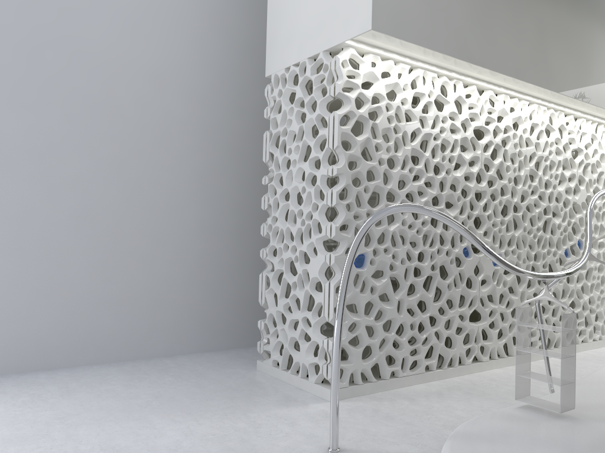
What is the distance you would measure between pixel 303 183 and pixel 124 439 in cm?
262

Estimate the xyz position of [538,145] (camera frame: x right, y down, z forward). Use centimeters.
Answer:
(288, -98, 640)

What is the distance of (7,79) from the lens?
200 inches

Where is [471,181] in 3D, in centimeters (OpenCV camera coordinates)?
(183, -49, 566)

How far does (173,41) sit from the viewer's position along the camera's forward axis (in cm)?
606

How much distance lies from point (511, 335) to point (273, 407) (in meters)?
3.17

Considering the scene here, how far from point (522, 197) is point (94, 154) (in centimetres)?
492

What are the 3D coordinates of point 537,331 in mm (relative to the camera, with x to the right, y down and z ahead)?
(2849, 1269, 6340)

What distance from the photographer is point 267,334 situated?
5.44m

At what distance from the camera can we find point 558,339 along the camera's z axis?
6.66 m

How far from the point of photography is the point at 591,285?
282 inches

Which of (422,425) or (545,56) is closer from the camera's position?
(422,425)

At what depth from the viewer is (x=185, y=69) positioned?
6142mm

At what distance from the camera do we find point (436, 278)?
17.4 ft

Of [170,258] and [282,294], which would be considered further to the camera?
[170,258]

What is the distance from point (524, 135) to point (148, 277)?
15.3 ft

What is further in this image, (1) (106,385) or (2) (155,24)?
(2) (155,24)

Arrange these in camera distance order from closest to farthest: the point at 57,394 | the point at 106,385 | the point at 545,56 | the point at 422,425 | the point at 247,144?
the point at 422,425, the point at 57,394, the point at 106,385, the point at 545,56, the point at 247,144

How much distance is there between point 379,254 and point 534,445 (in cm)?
207

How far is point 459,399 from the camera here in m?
4.69

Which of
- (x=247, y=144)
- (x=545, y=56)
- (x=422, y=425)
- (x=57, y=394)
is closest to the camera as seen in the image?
(x=422, y=425)

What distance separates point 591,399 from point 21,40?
241 inches

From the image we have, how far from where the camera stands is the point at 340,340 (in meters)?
3.46
